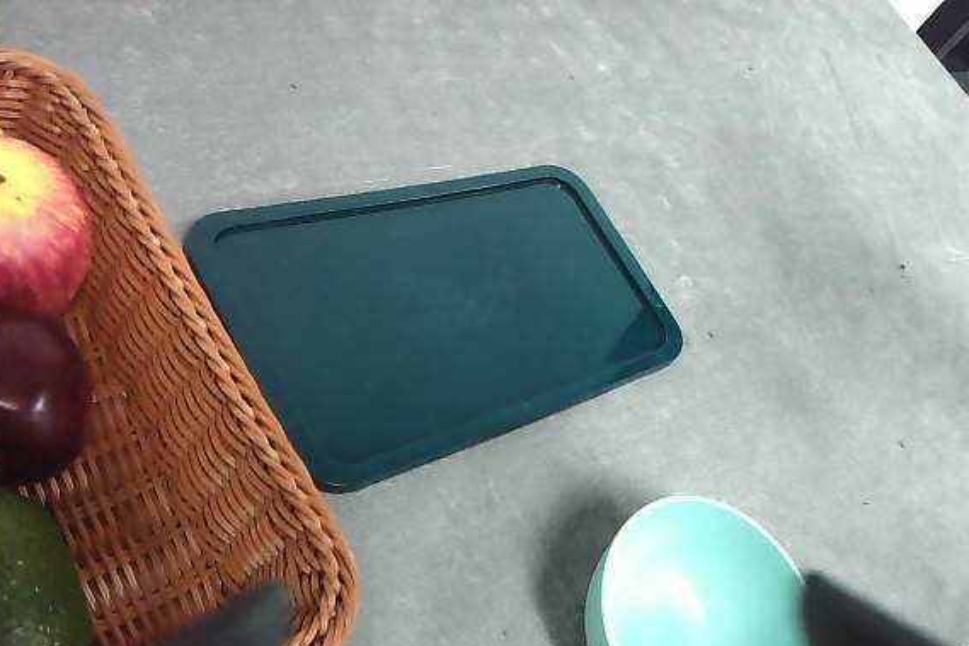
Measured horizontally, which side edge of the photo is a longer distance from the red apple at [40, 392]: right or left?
right

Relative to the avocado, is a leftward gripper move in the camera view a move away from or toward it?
toward

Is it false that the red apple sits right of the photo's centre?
yes

